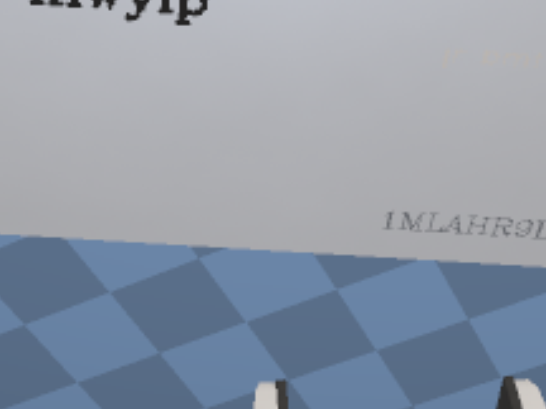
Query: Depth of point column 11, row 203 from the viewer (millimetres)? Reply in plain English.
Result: It's roughly 458 millimetres from the lens.
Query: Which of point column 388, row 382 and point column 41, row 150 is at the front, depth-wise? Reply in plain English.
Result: Point column 41, row 150 is nearer the lens.
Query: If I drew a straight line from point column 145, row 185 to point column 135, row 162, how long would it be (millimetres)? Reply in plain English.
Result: Best guess: 12 millimetres.
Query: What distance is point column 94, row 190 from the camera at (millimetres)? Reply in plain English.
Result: Maybe 455 millimetres.
